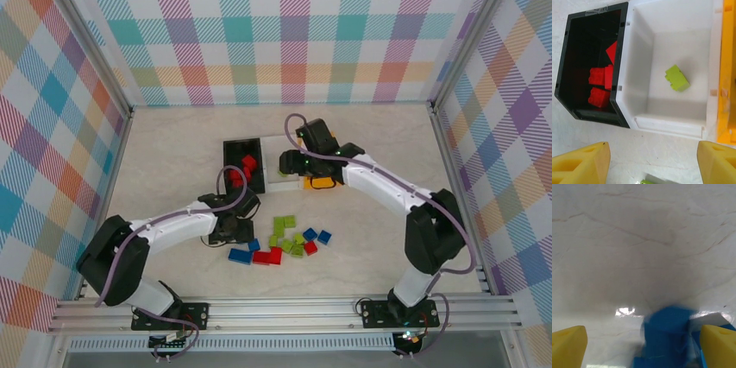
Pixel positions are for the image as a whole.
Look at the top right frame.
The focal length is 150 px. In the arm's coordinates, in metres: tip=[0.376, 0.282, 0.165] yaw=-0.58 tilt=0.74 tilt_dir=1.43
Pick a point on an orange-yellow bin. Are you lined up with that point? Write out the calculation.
Orange-yellow bin: at (725, 76)
Spot straight below the gripper: (684, 134)
Gap right in the image ≈ 0.051 m
Gap up in the image ≈ 0.060 m
Image right, in the arm's axes = (cos(yaw), sin(yaw)) = (cos(-0.58), sin(-0.58)) = (0.836, -0.548)
Image up, in the arm's axes = (-sin(yaw), cos(yaw)) = (0.548, 0.836)
Move = gap right * image right + gap up * image up = 0.051 * (0.836, -0.548) + 0.060 * (0.548, 0.836) = (0.076, 0.022) m
Target = tip + move = (0.376, 0.282) + (0.076, 0.022) = (0.452, 0.304) m
Length of the move = sqrt(0.076^2 + 0.022^2) = 0.079 m
Lined up (within 0.02 m)? 0.079 >= 0.02, so no
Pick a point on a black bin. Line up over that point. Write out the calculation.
Black bin: at (568, 50)
Spot straight below the gripper: (684, 134)
Gap right in the image ≈ -0.174 m
Gap up in the image ≈ 0.134 m
Image right, in the arm's axes = (cos(yaw), sin(yaw)) = (cos(-0.58), sin(-0.58)) = (0.836, -0.548)
Image up, in the arm's axes = (-sin(yaw), cos(yaw)) = (0.548, 0.836)
Move = gap right * image right + gap up * image up = -0.174 * (0.836, -0.548) + 0.134 * (0.548, 0.836) = (-0.072, 0.207) m
Target = tip + move = (0.376, 0.282) + (-0.072, 0.207) = (0.304, 0.489) m
Length of the move = sqrt((-0.072)^2 + 0.207^2) = 0.219 m
Lined up before the move (within 0.02 m)? 0.219 >= 0.02, so no
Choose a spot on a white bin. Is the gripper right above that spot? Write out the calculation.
White bin: at (641, 69)
Spot straight below the gripper: (684, 134)
Gap right in the image ≈ -0.057 m
Gap up in the image ≈ 0.094 m
Image right, in the arm's axes = (cos(yaw), sin(yaw)) = (cos(-0.58), sin(-0.58)) = (0.836, -0.548)
Image up, in the arm's axes = (-sin(yaw), cos(yaw)) = (0.548, 0.836)
Move = gap right * image right + gap up * image up = -0.057 * (0.836, -0.548) + 0.094 * (0.548, 0.836) = (0.004, 0.110) m
Target = tip + move = (0.376, 0.282) + (0.004, 0.110) = (0.380, 0.392) m
Length of the move = sqrt(0.004^2 + 0.110^2) = 0.110 m
Lined up (within 0.02 m)? 0.110 >= 0.02, so no
